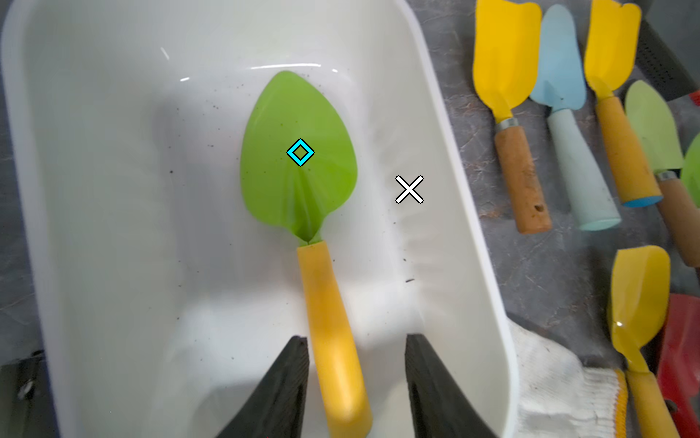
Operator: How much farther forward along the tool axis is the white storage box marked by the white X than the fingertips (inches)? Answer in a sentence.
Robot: Ignoring sideways offset, the white storage box marked by the white X is ahead of the fingertips along the approach axis by 3 inches.
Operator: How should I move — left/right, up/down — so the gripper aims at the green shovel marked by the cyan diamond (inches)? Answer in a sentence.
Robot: Depth aside, aligning with the green shovel marked by the cyan diamond needs a move of 1 inch left and 2 inches up.
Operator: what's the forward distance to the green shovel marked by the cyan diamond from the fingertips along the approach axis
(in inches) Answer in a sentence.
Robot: Along the gripper's pointing direction, the green shovel marked by the cyan diamond lies ahead of the fingertips by 3 inches.
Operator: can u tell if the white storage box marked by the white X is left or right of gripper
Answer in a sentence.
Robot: To bring the tool in line with the white storage box marked by the white X, nudge it right.
